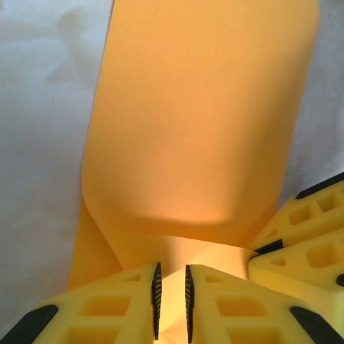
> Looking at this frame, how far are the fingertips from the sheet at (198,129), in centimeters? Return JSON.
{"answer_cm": 5.2}
